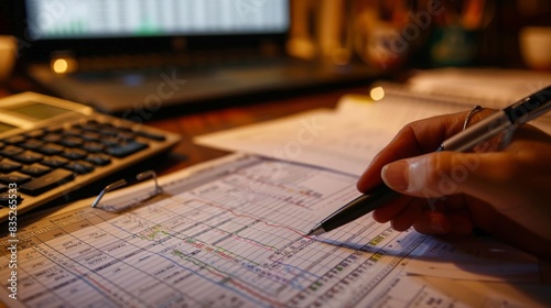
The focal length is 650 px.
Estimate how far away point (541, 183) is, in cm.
33.4
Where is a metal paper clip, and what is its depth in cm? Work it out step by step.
Location: (131, 201)
Endpoints: (92, 206), (158, 183)
Apparent span = √((158 − 92)² + (206 − 183)²) = 70 px
Real span ≈ 4.7 cm
Distance from the camera = focal length × real span / apparent span = 650 × 4.7 / 70 = 43.6 cm
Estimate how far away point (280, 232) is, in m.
0.377
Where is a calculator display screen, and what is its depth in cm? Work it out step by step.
Location: (40, 111)
Endpoints: (10, 110), (72, 111)
Apparent span = √((72 − 10)² + (111 − 110)²) = 62 px
Real span ≈ 4.7 cm
Distance from the camera = focal length × real span / apparent span = 650 × 4.7 / 62 = 49.3 cm
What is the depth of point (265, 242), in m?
0.366
